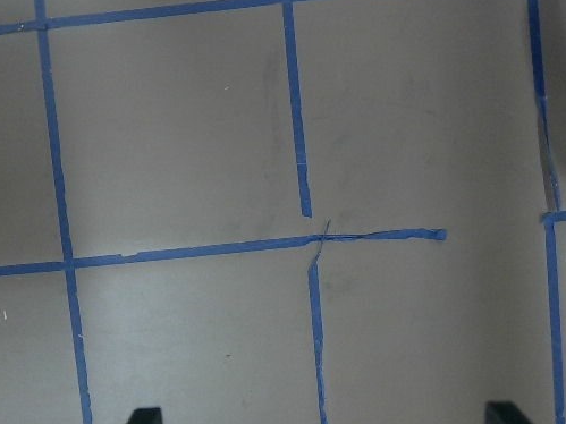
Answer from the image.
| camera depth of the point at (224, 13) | 20in |
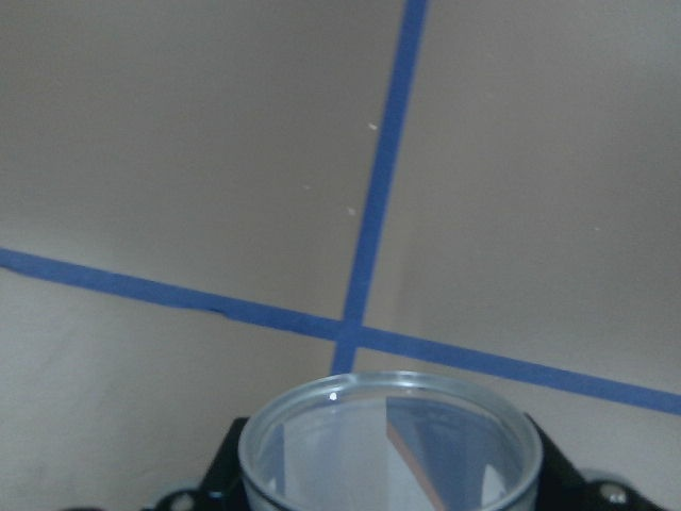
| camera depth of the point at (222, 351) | 9in |
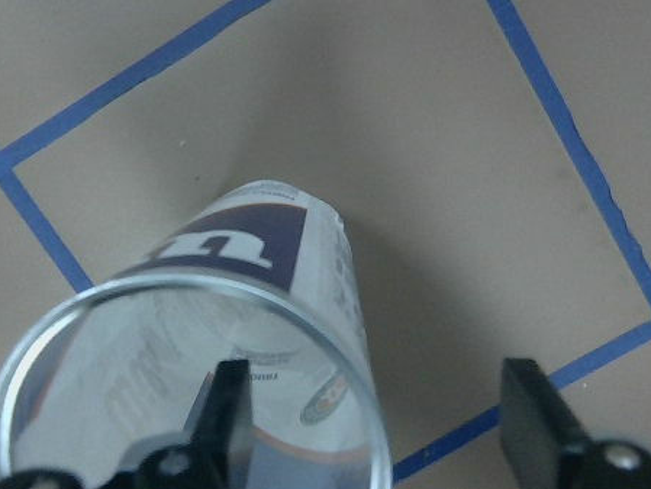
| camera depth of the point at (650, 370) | 13in |
